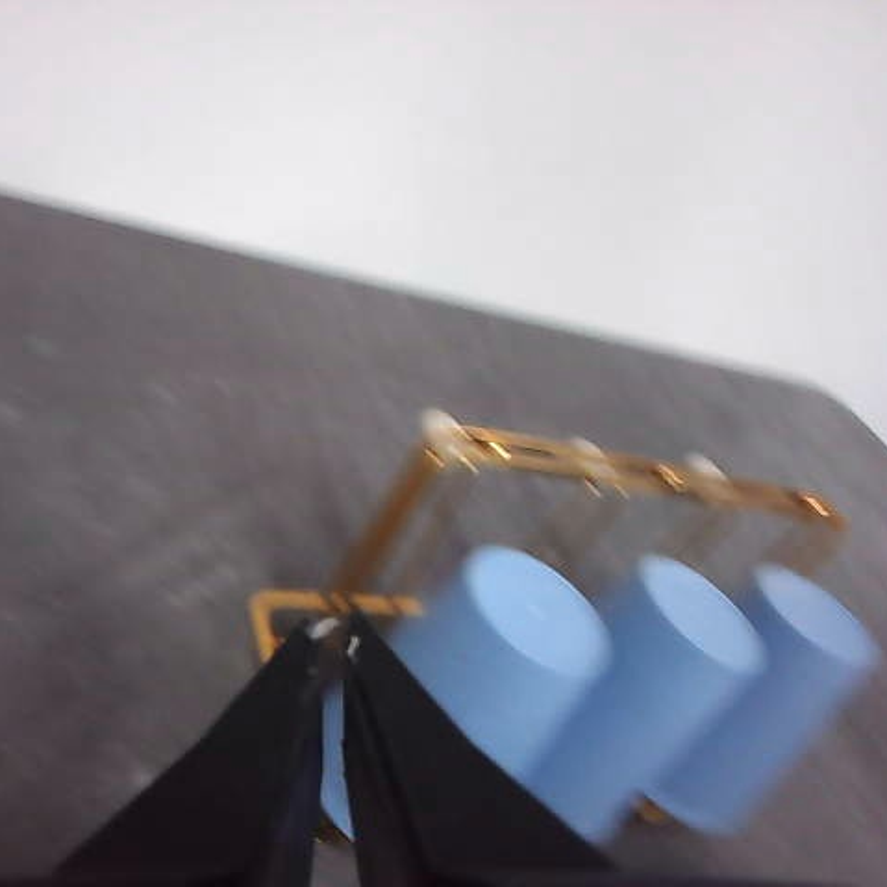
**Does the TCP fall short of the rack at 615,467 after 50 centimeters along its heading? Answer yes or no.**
no

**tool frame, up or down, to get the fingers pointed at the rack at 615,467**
down

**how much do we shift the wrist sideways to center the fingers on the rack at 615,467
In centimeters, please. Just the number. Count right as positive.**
11.7

